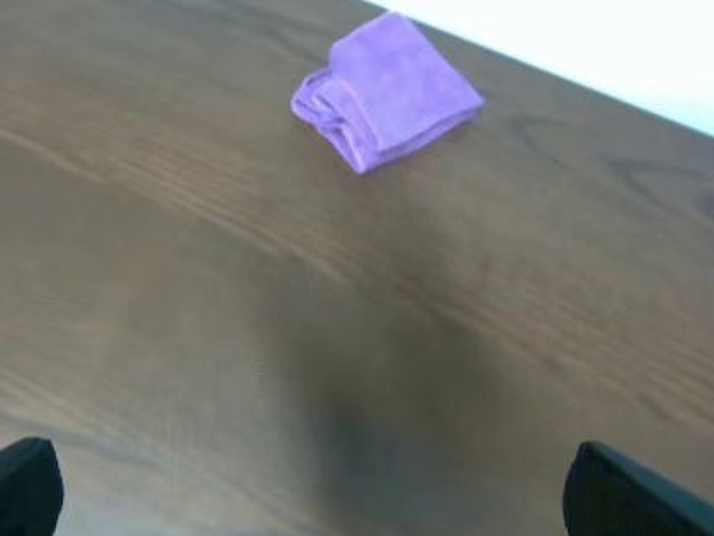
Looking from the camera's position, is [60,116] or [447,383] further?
[60,116]

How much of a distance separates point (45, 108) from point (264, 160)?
198 millimetres

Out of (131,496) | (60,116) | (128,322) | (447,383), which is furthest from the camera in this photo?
(60,116)

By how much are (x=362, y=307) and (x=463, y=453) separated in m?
0.129

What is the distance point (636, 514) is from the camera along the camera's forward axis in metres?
0.078

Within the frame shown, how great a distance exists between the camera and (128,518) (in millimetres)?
329

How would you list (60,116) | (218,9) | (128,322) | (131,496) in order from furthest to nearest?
1. (218,9)
2. (60,116)
3. (128,322)
4. (131,496)

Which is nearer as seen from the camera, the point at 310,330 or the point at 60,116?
the point at 310,330

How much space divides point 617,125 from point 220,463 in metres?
0.522

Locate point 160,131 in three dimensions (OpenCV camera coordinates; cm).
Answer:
(-17.4, -12.0, 47.5)

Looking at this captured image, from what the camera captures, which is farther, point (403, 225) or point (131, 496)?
point (403, 225)

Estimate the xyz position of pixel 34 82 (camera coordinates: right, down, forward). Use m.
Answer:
(-0.290, -0.167, 0.471)

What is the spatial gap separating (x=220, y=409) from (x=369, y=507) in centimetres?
12.0

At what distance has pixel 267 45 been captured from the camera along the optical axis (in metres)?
0.556

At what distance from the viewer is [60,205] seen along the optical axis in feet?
1.375

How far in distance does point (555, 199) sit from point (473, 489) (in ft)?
0.926

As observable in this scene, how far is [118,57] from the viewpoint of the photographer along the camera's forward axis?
19.96 inches

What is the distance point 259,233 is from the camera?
0.447 m

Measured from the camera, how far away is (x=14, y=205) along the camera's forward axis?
0.411 metres

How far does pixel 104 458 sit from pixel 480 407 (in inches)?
10.46

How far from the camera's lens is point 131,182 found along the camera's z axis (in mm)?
444

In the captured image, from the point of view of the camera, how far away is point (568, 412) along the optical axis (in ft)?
1.417

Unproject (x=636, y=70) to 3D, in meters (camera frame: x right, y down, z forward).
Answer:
(0.297, -0.211, 0.617)
